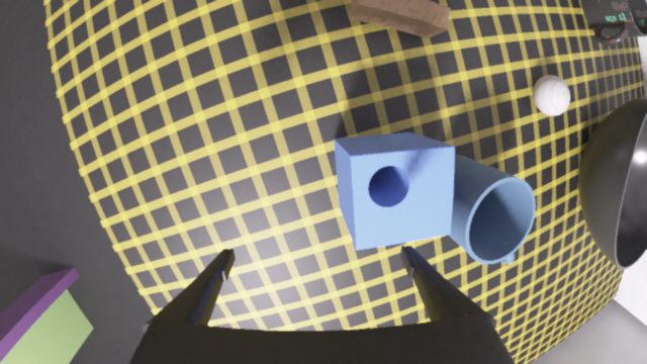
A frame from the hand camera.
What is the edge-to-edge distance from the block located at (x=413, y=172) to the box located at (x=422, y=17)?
about 0.09m
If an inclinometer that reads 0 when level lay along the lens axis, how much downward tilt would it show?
about 73°
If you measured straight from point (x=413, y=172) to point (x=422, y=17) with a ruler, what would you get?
about 0.12m
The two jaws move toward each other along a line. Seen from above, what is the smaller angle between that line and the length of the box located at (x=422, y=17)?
about 9°
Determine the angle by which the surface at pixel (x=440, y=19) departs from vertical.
about 89°
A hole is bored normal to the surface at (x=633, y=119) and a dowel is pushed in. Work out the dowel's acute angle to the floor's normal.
about 84°
